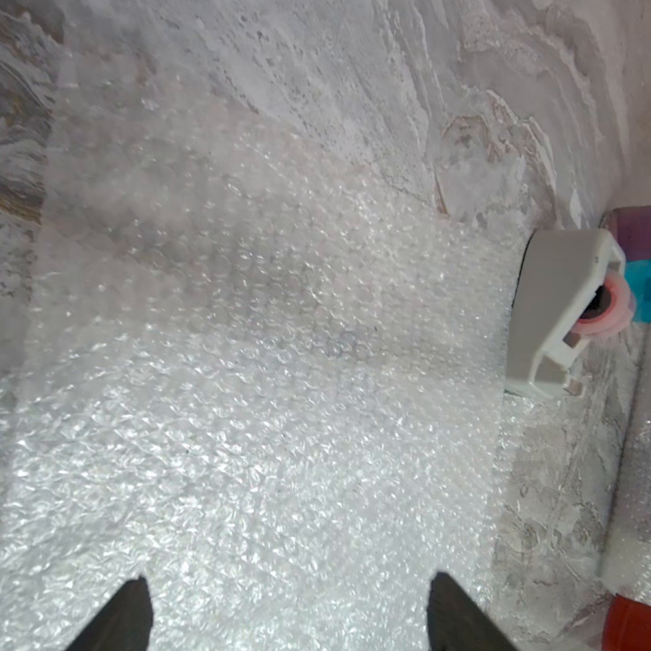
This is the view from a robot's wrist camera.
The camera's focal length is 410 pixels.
forward gap from the jaw tips along the gripper's pointing direction to the flat bubble wrap near 218,397 (cm): 9.4
left or right from the gripper to the flat bubble wrap near 218,397: left
the grey tape dispenser near 555,308 offset from gripper (L/R) (cm; positive means right): +18.9
fingers to the grey tape dispenser near 555,308 forward along the gripper's axis (cm): 21.1
